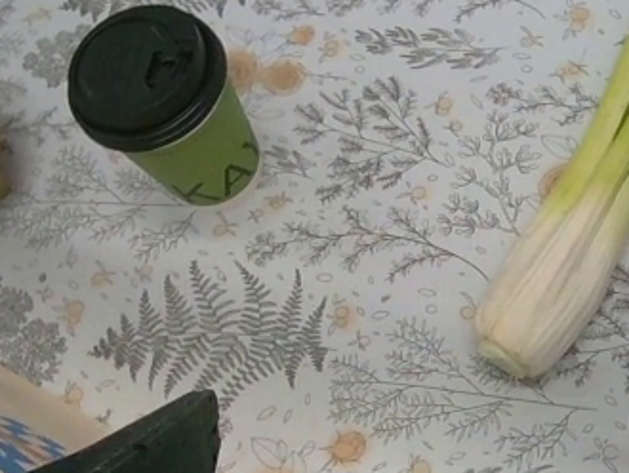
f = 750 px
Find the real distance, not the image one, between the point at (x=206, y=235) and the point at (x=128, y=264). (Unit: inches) approximately 2.2 in
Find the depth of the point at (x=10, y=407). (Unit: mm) approximately 409 mm
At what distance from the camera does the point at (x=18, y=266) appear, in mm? approximately 551 mm
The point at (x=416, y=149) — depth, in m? approximately 0.505 m
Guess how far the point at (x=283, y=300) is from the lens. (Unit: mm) approximately 483 mm
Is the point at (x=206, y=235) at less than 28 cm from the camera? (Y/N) N
